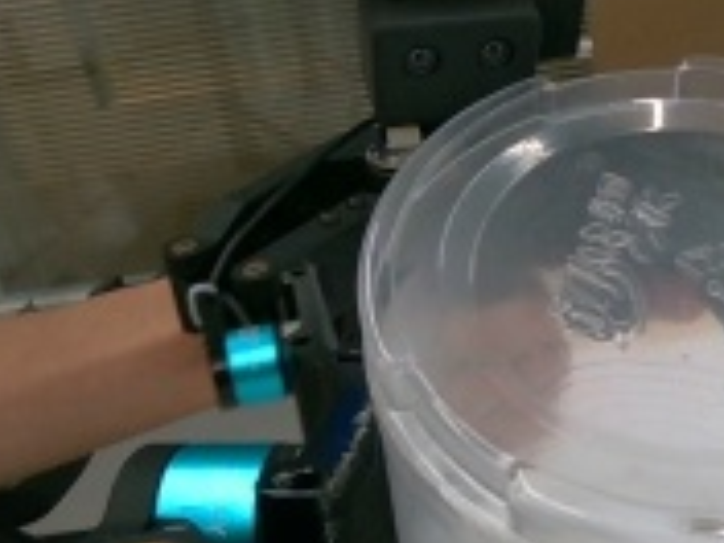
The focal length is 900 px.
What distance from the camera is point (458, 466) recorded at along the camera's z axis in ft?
0.246

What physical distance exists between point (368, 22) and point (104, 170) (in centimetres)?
240.2

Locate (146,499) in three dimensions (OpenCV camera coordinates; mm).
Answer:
(-19, 21, 86)

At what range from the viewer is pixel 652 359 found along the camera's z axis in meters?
0.076

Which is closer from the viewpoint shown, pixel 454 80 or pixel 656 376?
pixel 656 376

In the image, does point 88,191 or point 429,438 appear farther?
point 88,191

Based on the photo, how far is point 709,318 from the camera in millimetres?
77

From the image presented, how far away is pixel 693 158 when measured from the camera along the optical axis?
0.294 feet

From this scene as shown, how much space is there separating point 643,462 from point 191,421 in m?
1.897

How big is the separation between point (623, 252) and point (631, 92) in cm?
2.5

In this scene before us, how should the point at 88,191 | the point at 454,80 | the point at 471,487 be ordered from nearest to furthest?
the point at 471,487
the point at 454,80
the point at 88,191

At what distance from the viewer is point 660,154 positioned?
0.297 feet

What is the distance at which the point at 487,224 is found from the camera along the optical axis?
8.8 cm

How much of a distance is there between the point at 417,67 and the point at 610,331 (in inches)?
6.44

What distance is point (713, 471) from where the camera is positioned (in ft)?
0.224

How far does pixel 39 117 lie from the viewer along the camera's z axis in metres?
2.493

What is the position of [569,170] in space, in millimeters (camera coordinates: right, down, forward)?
(21, -10, 91)

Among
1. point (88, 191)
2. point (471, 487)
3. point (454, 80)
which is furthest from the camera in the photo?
point (88, 191)

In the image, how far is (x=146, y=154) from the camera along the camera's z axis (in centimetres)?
250.9

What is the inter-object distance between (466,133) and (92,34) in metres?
2.441

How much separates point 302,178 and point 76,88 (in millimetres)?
2356

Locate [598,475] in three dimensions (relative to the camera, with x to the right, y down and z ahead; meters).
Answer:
(0.019, 0.016, 0.070)
